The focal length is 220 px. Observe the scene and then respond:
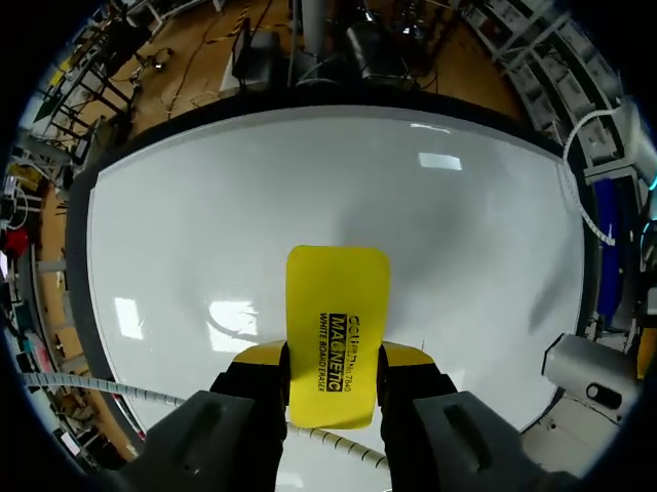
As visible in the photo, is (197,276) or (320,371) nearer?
(320,371)

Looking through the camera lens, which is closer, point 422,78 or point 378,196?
point 378,196

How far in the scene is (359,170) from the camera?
183mm

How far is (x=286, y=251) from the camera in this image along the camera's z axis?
18.0 centimetres

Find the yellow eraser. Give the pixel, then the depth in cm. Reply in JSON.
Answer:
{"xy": [338, 332], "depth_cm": 9.6}

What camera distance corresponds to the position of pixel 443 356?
18.8 cm

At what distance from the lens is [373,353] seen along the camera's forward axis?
9.6 centimetres

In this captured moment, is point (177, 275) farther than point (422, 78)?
No

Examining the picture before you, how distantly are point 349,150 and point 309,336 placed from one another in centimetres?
16.1

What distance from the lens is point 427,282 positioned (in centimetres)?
18.7

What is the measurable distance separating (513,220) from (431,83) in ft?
4.04

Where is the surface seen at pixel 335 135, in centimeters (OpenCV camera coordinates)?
(0.1, -10.8, 18.2)

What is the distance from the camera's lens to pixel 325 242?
0.18 metres

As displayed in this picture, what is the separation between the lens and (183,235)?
17.4 cm

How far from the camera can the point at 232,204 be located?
177 mm

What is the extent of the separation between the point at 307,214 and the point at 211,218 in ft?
0.30

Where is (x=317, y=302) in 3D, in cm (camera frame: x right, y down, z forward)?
(-0.7, 2.4, 9.7)

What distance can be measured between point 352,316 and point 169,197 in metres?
0.21
